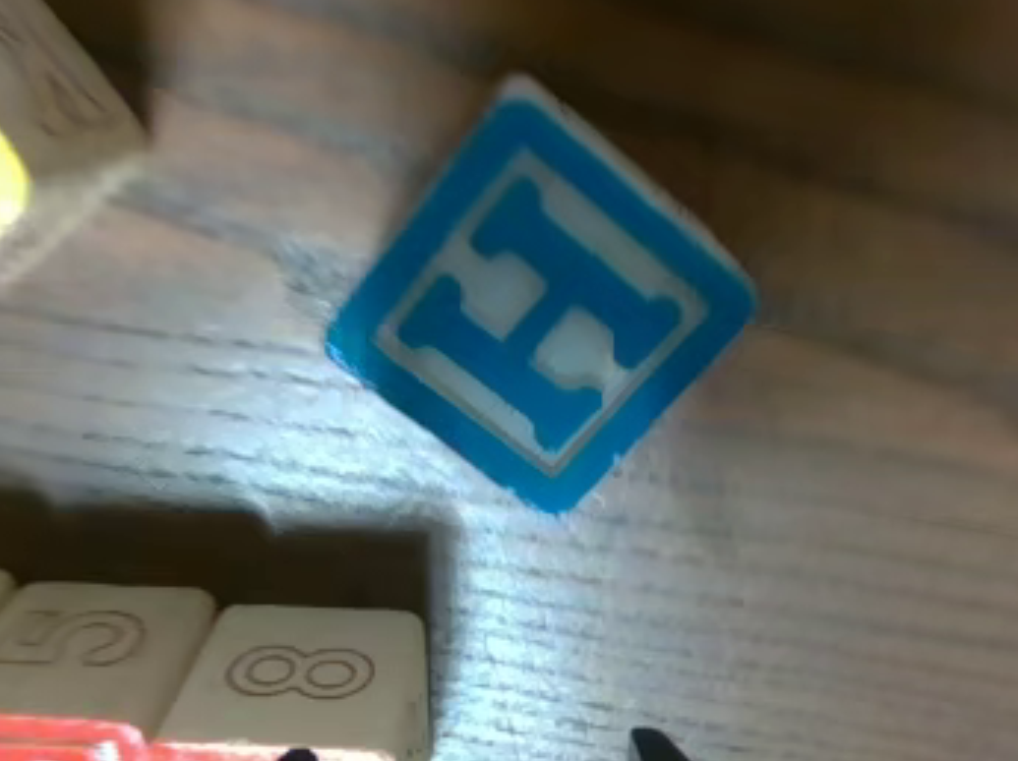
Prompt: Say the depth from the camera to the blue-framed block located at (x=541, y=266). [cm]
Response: 8.7 centimetres

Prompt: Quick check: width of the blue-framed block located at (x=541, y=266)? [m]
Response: 0.029 metres

